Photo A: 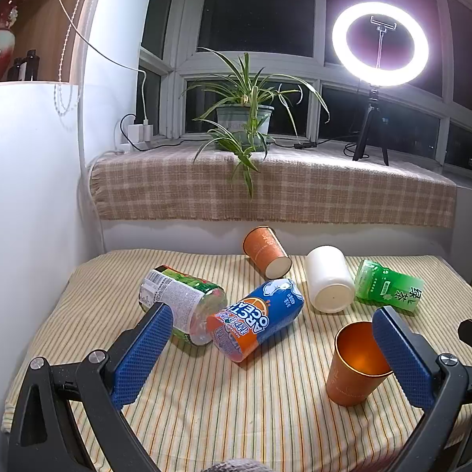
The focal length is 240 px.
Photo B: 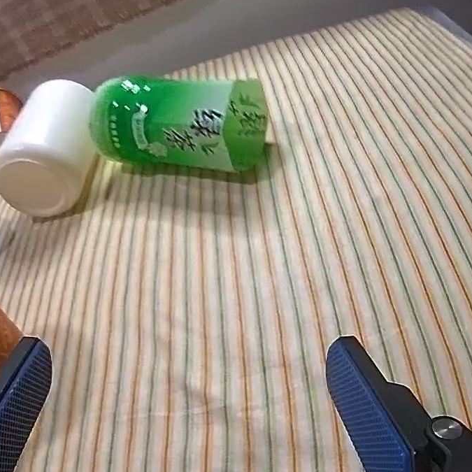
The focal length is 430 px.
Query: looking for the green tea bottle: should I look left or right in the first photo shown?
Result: Right.
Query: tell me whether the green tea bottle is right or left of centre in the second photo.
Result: Left.
